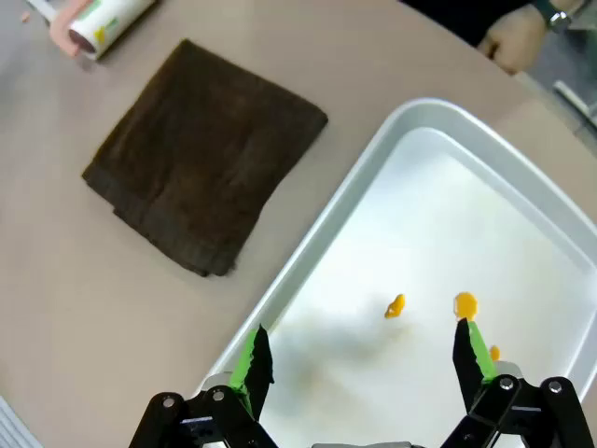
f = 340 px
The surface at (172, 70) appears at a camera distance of 262mm.
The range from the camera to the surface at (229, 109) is 258mm.
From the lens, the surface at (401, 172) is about 255mm away.
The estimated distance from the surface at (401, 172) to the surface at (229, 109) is 145mm.
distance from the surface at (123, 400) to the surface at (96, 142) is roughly 226mm
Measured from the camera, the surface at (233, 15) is 286mm away.
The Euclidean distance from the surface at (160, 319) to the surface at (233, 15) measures 289mm.
